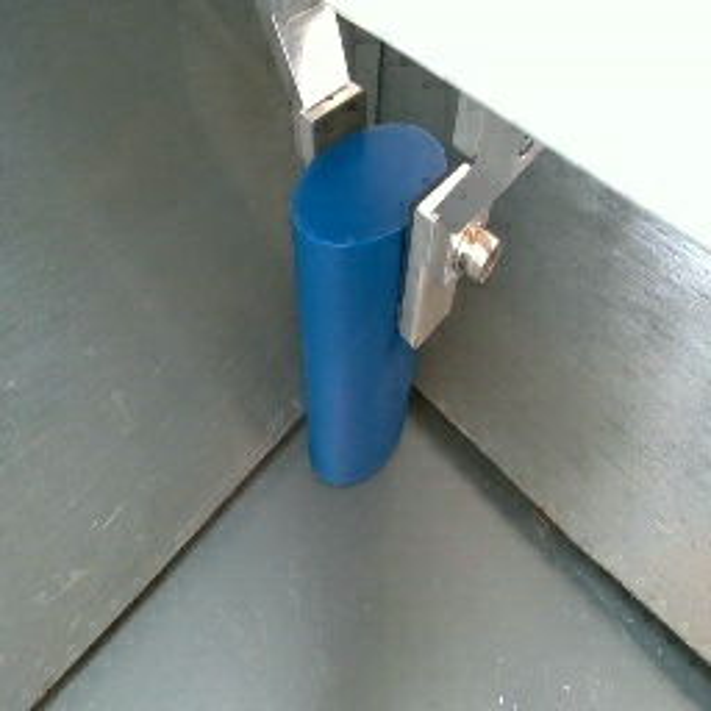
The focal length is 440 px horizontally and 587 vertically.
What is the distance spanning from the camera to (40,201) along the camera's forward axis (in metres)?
0.140

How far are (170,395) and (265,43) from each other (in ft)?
0.386

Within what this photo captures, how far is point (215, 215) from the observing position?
0.172 meters

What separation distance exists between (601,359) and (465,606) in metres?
0.090

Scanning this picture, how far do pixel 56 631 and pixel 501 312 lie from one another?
18.9 centimetres

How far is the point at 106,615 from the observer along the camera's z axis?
15.1cm

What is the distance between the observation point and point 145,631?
15.8cm

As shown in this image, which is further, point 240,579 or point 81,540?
point 240,579

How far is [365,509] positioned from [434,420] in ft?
0.160

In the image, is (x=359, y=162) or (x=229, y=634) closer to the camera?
(x=359, y=162)

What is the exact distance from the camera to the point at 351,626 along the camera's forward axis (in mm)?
163

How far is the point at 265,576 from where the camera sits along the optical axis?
0.170m

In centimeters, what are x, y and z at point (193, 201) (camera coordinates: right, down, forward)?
(-6.0, -4.6, 16.7)

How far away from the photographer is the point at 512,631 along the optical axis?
16.4cm

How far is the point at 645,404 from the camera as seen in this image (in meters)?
0.163

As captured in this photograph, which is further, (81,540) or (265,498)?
(265,498)

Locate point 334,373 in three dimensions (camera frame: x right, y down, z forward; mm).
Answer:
(-4, 4, 148)
